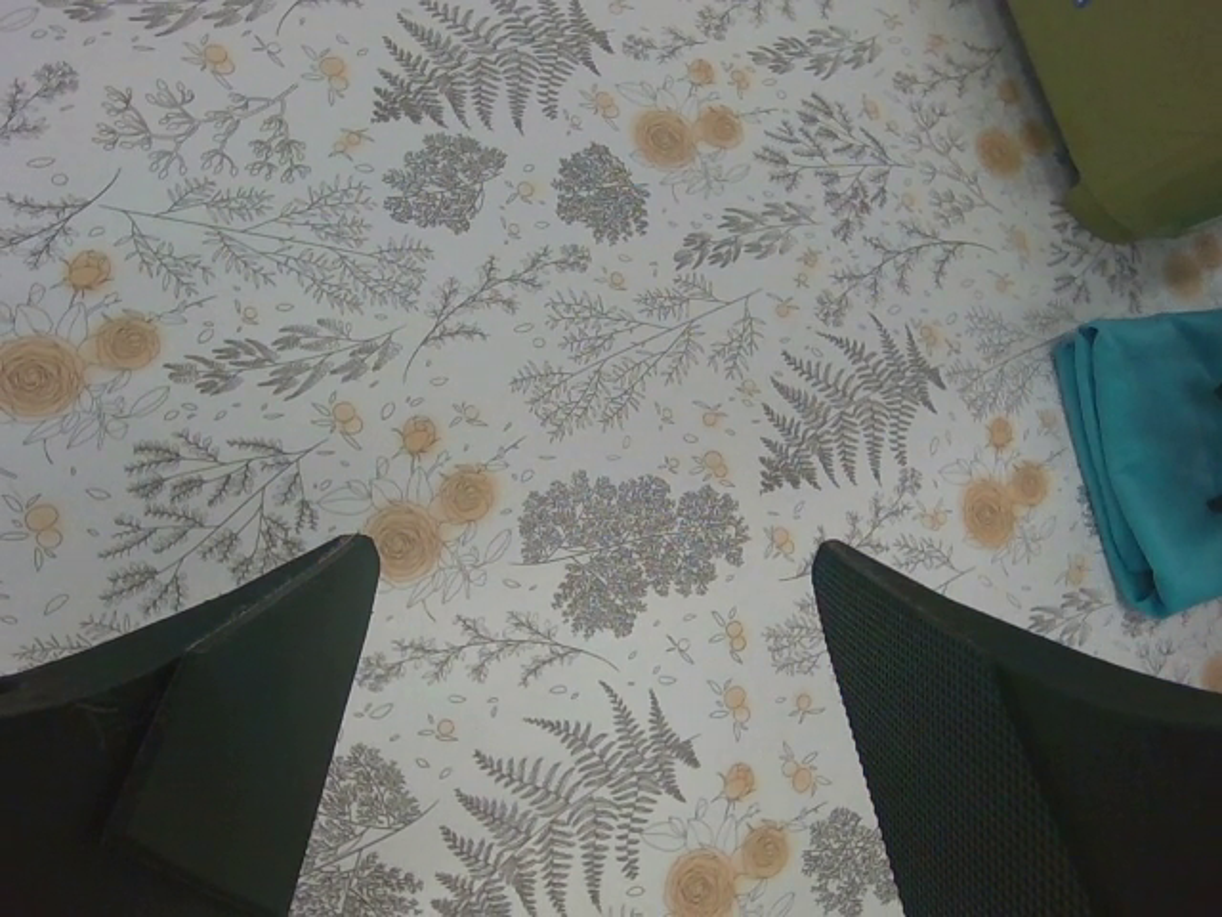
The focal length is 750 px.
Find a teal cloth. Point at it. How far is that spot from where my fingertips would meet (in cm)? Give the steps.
Where the fingertips would meet: at (589, 556), depth ≈ 14.9 cm
Teal cloth: at (1138, 381), depth ≈ 50.2 cm
Forward = object depth − fingertip depth = 50.2 − 14.9 = 35.3 cm
Right of the fingertips ≈ 37.0 cm
Down from the fingertips ≈ -7.5 cm
Total distance = √(forward² + right² + down²) = √(35.3² + 37.0² + (-7.5)²) = 51.7 cm
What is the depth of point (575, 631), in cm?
39.2
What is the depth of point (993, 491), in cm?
48.4
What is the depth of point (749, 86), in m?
0.482
